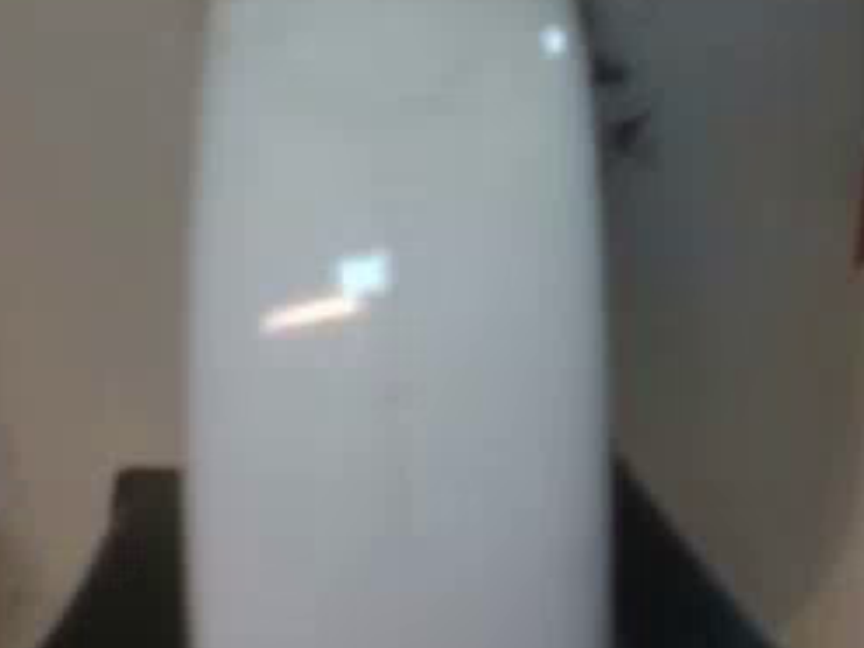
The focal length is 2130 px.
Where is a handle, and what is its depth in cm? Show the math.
Pixel: (397, 236)
Opposite edges: (190, 357), (603, 357)
Apparent size = 603 − 190 = 413 px
True size ≈ 1.7 cm
Distance from the camera = focal length × true size / apparent size = 2130 × 1.7 / 413 = 8.8 cm
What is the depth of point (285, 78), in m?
0.091
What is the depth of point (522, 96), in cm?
9.3
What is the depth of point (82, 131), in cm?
12.4
